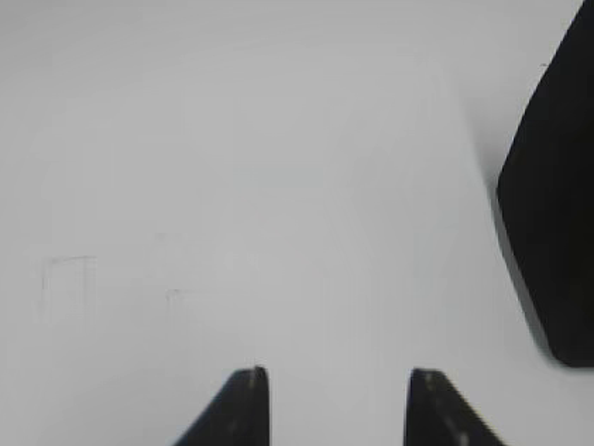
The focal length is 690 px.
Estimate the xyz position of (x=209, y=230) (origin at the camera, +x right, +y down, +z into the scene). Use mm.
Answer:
(-50, 4, 399)

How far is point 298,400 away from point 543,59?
0.324 metres

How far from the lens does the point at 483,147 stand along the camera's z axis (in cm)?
44.5

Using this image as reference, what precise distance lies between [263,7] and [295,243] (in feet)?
0.784

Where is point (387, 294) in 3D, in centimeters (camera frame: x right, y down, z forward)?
(4.9, 3.9, 37.1)

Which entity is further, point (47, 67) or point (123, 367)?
point (47, 67)

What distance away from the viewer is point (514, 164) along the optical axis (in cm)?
39.7

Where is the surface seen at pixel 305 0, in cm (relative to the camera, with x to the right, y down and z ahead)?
(0.7, -17.6, 55.5)

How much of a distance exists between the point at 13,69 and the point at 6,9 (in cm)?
7.8

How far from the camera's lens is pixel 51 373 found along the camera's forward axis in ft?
1.117

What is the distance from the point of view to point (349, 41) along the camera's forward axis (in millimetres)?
519

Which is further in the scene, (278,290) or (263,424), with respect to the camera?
(278,290)

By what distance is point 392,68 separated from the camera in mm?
497

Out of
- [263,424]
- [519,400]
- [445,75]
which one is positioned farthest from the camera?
[445,75]

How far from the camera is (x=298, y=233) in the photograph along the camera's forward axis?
0.398 metres

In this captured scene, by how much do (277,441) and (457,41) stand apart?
13.25 inches

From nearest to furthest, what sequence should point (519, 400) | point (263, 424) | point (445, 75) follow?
1. point (263, 424)
2. point (519, 400)
3. point (445, 75)

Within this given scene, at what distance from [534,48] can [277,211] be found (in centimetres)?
24.9

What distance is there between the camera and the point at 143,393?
0.334m

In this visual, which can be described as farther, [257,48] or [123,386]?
[257,48]

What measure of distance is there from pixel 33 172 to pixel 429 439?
1.244ft

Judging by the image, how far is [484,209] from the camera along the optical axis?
41.1cm

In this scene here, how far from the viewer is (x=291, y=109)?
0.467m
